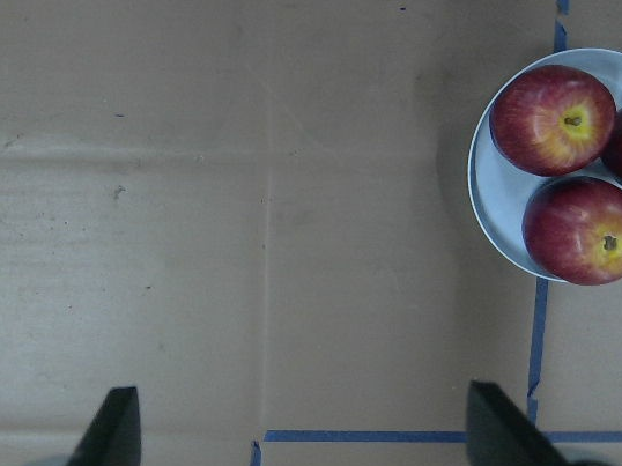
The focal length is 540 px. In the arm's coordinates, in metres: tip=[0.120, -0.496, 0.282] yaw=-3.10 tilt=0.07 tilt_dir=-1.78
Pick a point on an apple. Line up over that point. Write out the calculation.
Apple: at (552, 119)
Going straight down, the gripper lands at: (270, 258)
Gap right in the image ≈ 0.189 m
Gap up in the image ≈ 0.100 m
Image right, in the arm's axes = (cos(yaw), sin(yaw)) = (cos(-3.10), sin(-3.10)) = (-0.999, -0.042)
Image up, in the arm's axes = (-sin(yaw), cos(yaw)) = (0.042, -0.999)
Move = gap right * image right + gap up * image up = 0.189 * (-0.999, -0.042) + 0.100 * (0.042, -0.999) = (-0.185, -0.108) m
Goal = tip + move = (0.120, -0.496) + (-0.185, -0.108) = (-0.065, -0.604) m
Distance to move = sqrt((-0.185)^2 + (-0.108)^2) = 0.214 m
Already lined up (within 0.02 m)? 0.214 >= 0.02, so no
